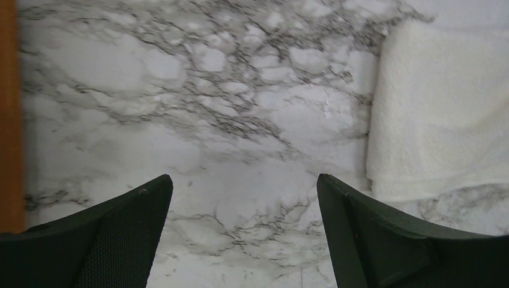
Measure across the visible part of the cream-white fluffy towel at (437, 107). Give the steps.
Real size: about 16.7 cm
Endpoints: (437, 28), (437, 194)
Size in the image = 194 - 28 = 166 px
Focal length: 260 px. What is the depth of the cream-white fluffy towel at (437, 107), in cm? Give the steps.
Distance from the camera = focal length * real size / size in the image = 260 * 16.7 / 166 = 26.2 cm
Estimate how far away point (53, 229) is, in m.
0.072
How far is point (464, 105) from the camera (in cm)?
26.1
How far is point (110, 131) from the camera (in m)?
0.233
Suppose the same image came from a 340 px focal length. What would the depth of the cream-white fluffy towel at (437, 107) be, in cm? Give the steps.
Distance from the camera = focal length * real size / size in the image = 340 * 16.7 / 166 = 34.2 cm
